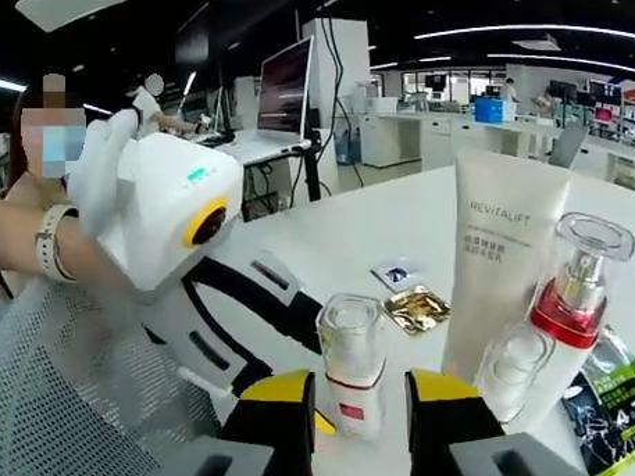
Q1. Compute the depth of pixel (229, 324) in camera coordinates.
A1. The camera is 0.317 m from pixel (229, 324).

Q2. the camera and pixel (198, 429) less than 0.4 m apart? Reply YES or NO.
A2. YES

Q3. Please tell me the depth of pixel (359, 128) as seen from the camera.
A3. Pixel (359, 128) sits about 3.788 m away.

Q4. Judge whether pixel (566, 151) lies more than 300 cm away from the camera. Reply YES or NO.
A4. NO

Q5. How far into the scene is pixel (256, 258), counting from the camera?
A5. About 0.184 m.

